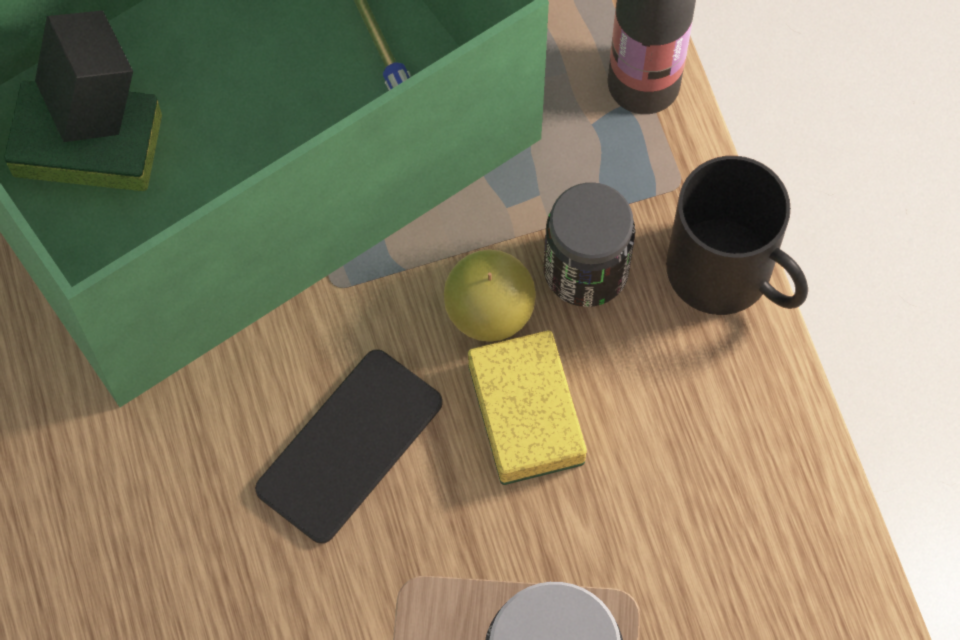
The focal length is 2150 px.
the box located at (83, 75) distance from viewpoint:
1.63 metres
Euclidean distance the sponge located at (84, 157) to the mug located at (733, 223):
0.52 metres
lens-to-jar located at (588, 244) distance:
1.60 metres
